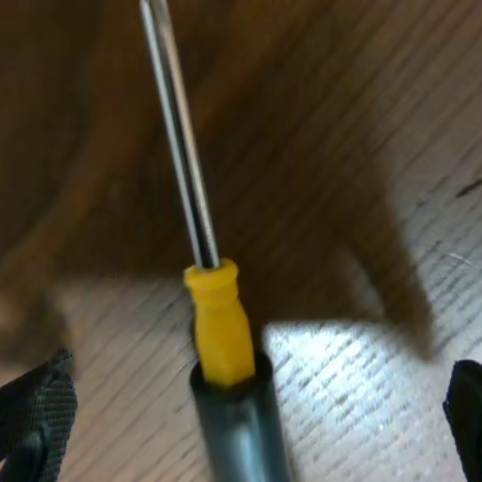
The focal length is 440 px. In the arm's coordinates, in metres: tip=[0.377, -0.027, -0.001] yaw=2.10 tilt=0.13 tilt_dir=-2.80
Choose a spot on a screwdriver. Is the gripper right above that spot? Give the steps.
Screwdriver: at (232, 387)
Where the gripper would land: (256, 398)
Gap right in the picture ≈ -0.005 m
Gap up in the picture ≈ 0.007 m
Picture right, in the arm's axes = (cos(yaw), sin(yaw)) = (cos(2.10), sin(2.10)) = (-0.505, 0.863)
Picture up, in the arm's axes = (-sin(yaw), cos(yaw)) = (-0.863, -0.505)
Move = gap right * picture right + gap up * picture up = -0.005 * (-0.505, 0.863) + 0.007 * (-0.863, -0.505) = (-0.004, -0.008) m
Goal = tip + move = (0.377, -0.027) + (-0.004, -0.008) = (0.373, -0.035) m
Distance to move = sqrt((-0.004)^2 + (-0.008)^2) = 0.009 m
Lined up (within 0.02 m)? 0.009 < 0.02, so yes
